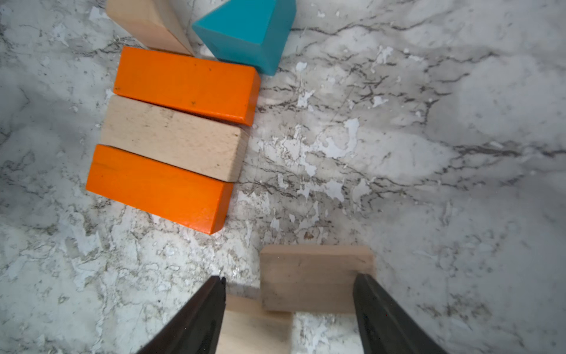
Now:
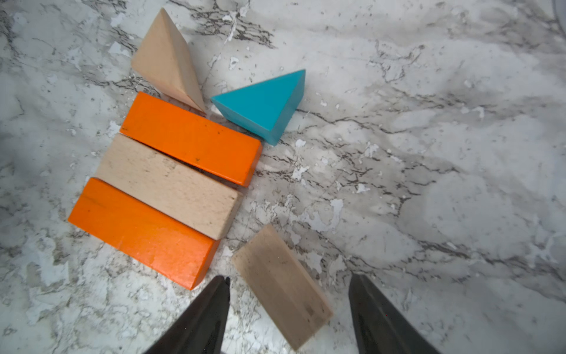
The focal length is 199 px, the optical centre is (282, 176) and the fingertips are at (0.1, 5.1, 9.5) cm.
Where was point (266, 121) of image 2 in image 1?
[255, 36]
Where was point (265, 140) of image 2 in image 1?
[261, 70]
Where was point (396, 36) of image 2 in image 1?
out of view
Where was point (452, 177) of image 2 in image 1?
[490, 64]
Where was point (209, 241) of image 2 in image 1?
[219, 184]
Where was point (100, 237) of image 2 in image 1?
[117, 199]
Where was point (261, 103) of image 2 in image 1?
[246, 17]
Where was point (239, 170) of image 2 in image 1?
[238, 104]
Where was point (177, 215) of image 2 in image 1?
[184, 164]
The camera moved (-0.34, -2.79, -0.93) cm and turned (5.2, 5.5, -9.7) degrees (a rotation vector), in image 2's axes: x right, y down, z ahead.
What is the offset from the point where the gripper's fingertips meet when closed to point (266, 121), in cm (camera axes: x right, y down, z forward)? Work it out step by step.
In image 1: (255, 36)
Lens distortion: small
With the camera's turn undone = (255, 36) rotated by (-5.2, -5.5, 9.7) degrees = (259, 56)
Shift in y = 56 − 121 = -65 px
Pixels from centre = 56 − 176 = -120 px
Depth = (focal length × move down − pixels from centre × move ahead) ÷ shift = (199 × (-2.79) − (-120) × (-0.93)) ÷ (-65) = (-555.21 − 111.6) ÷ (-65) = -666.81 ÷ (-65) = 10.3 cm
Right of the camera ≈ -0.8 cm
Down from the camera ≈ -2.6 cm
From the fingertips = (right, down, depth) − fingertips = (-0.8, -2.6, 10.3) − (0.1, 5.1, 9.5) = (-0.9, -7.7, 0.8) cm
Would closing now pinch that exact spot? no
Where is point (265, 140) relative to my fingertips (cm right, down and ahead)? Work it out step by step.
In image 1: (261, 70)
Lens distortion: small
With the camera's turn undone = (261, 70) rotated by (-5.2, -5.5, 9.7) degrees = (259, 88)
Shift in y = 88 − 140 = -52 px
Pixels from centre = 88 − 176 = -88 px
Depth = (focal length × move down − pixels from centre × move ahead) ÷ shift = (199 × (-2.79) − (-88) × (-0.93)) ÷ (-52) = (-555.21 − 81.84) ÷ (-52) = -637.05 ÷ (-52) = 12.3 cm
Right of the camera ≈ -1.1 cm
Down from the camera ≈ -2.0 cm
From the fingertips = (right, down, depth) − fingertips = (-1.1, -2.0, 12.3) − (0.1, 5.1, 9.5) = (-1.2, -7.1, 2.8) cm
Would closing now pinch that exact spot? no
